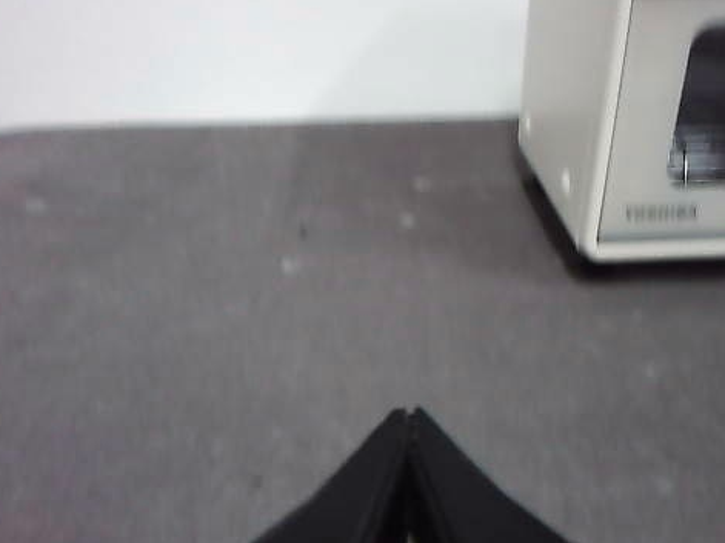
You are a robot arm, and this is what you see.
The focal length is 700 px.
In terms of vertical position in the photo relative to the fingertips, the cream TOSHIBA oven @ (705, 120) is further up.
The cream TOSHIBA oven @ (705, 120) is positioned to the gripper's right.
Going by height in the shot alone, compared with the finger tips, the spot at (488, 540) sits lower.
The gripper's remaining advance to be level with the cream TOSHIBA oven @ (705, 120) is 0.266 meters.
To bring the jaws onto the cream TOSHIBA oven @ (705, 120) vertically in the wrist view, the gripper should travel 0.027 meters up.
